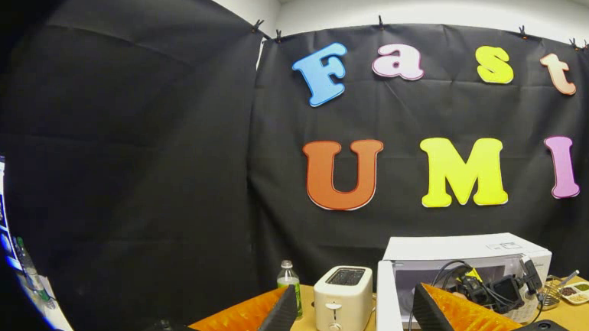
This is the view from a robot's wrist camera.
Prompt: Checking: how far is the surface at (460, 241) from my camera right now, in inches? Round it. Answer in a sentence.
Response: The surface at (460, 241) lies at roughly 20 in from the camera.

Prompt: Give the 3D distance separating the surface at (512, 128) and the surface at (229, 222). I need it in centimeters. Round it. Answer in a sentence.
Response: The real-world distance between the surface at (512, 128) and the surface at (229, 222) is approximately 120 cm.

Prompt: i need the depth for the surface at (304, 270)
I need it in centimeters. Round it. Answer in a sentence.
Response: The surface at (304, 270) lies at roughly 91 cm from the camera.

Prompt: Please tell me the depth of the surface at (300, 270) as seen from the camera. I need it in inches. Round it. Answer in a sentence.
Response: The depth of the surface at (300, 270) is 36 in.

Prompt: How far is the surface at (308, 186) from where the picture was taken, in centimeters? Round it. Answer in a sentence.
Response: The depth of the surface at (308, 186) is 94 cm.

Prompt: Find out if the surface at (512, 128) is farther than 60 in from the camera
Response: no

